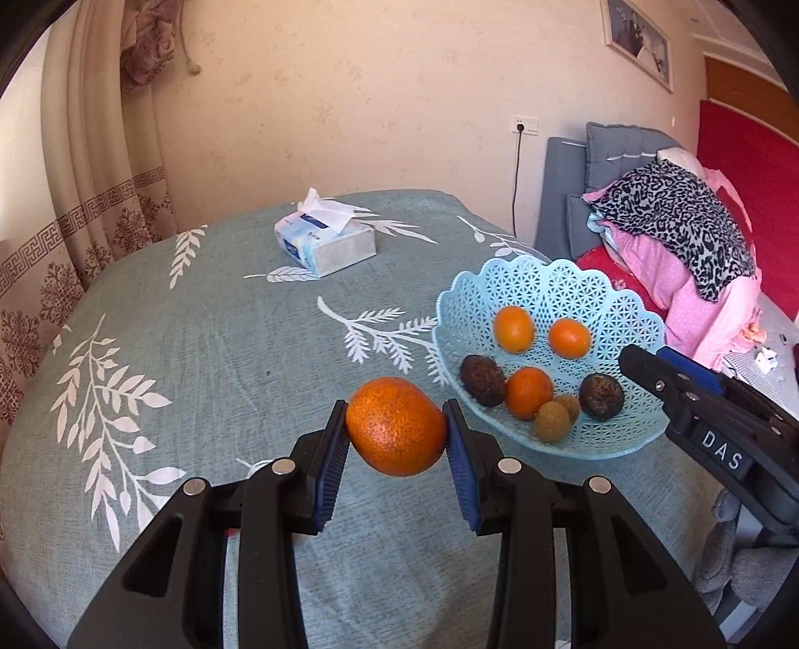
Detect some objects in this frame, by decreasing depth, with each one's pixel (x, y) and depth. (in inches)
1. gray cushion: [581, 239]; 49.5 in
2. gray cushion: [565, 166]; 47.4 in
3. white wall socket: [530, 124]; 44.4 in
4. gray cushion: [612, 151]; 41.2 in
5. tissue pack: [317, 245]; 13.4 in
6. light blue plastic basket: [615, 319]; 9.7 in
7. dark brown passion fruit: [481, 376]; 8.0 in
8. brown kiwi fruit: [571, 402]; 7.6 in
9. dark brown passion fruit: [601, 396]; 7.6 in
10. brown kiwi fruit: [552, 423]; 7.0 in

